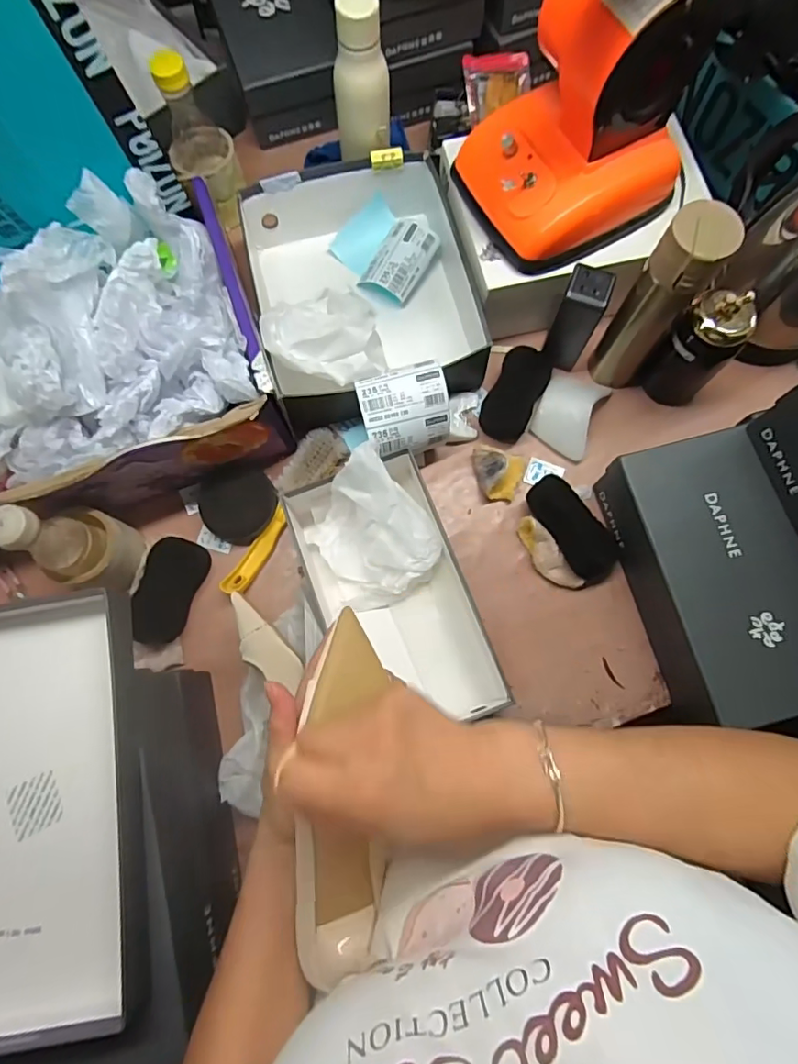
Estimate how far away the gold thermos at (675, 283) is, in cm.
57.6
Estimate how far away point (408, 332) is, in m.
0.622
